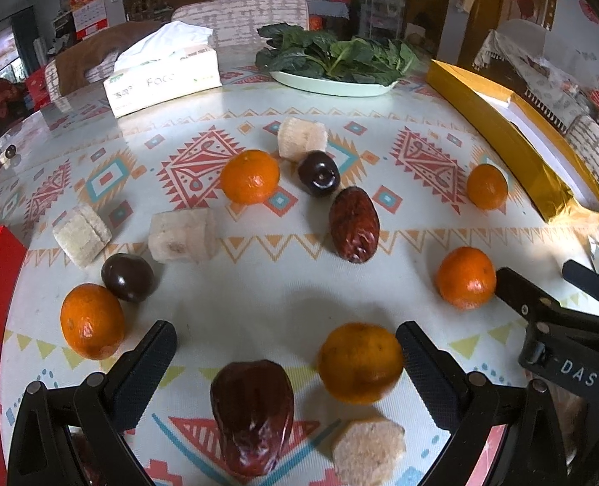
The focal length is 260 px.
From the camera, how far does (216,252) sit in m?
0.137

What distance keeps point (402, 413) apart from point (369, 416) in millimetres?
17

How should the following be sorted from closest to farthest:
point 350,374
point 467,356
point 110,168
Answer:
point 350,374 < point 467,356 < point 110,168

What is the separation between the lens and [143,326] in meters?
0.110

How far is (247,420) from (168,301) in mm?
78

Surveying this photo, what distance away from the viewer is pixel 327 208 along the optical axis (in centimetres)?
15.8

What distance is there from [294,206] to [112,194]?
0.144 metres

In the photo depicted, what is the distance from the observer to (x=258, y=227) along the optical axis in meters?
0.147

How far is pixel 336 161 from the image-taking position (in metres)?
0.185

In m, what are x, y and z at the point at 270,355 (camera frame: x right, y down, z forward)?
(-0.013, 0.050, 0.108)

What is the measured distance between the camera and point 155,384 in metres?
0.078

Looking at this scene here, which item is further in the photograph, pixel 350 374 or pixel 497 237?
pixel 497 237

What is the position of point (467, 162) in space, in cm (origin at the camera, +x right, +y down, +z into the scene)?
(16.3, -7.8, 20.3)

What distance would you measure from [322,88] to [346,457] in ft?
0.991

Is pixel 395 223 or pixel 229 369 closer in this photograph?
pixel 229 369

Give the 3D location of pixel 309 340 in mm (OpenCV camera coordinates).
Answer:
(5, 45, 113)

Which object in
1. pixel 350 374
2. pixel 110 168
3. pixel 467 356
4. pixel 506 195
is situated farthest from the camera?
pixel 110 168

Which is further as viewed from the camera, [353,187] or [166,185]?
[166,185]

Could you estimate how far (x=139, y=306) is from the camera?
0.115 meters

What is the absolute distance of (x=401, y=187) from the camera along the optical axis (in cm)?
17.3

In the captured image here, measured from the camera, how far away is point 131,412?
57 mm

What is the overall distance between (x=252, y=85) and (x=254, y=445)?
33.1cm

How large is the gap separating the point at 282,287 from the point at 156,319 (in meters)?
0.068
